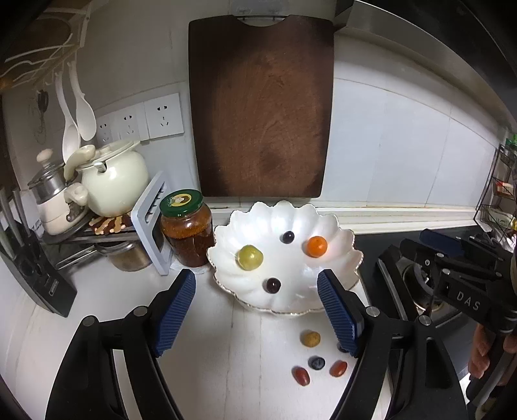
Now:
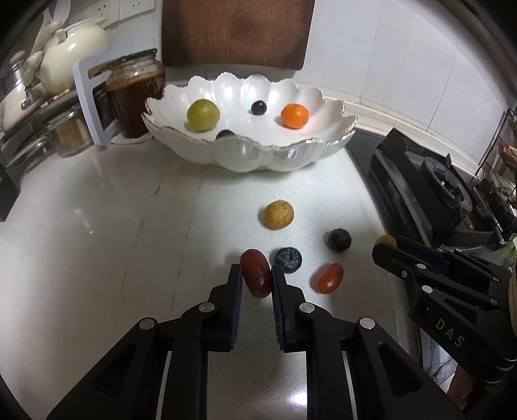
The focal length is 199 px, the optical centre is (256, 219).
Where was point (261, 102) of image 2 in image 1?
[290, 233]
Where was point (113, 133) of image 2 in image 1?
[169, 256]
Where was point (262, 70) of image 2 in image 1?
[288, 198]
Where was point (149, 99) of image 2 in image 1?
[208, 249]
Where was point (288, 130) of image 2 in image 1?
[312, 258]
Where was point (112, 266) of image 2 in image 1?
[215, 376]
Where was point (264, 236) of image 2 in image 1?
[304, 351]
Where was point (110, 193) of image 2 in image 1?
[192, 324]
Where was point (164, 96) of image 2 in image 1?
[216, 240]
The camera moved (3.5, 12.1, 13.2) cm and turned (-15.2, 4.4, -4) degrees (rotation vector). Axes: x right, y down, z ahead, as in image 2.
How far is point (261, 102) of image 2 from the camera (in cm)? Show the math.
Same point in image 1: (290, 233)
Lens distortion: too large to triangulate
Depth by eye ≈ 29.9 cm
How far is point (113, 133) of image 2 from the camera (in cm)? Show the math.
Same point in image 1: (169, 256)
Lens distortion: too large to triangulate
Depth by eye ≈ 26.6 cm
